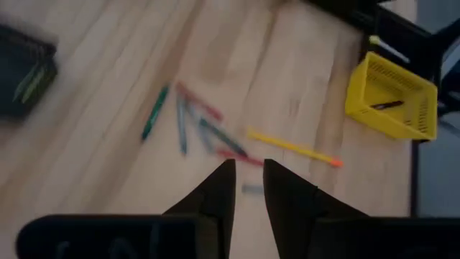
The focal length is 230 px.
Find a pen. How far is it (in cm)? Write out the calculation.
Location: (165, 90)
Edge pixels: (142, 140), (167, 84)
Size in pixels = √((167 − 142)² + (140 − 84)²) = 61 px
Real size ≈ 8.9 cm
Depth = focal length × real size / size in pixels = 230 × 8.9 / 61 = 33.6 cm
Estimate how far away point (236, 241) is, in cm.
30.7
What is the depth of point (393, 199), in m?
0.395
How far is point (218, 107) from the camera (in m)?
0.355
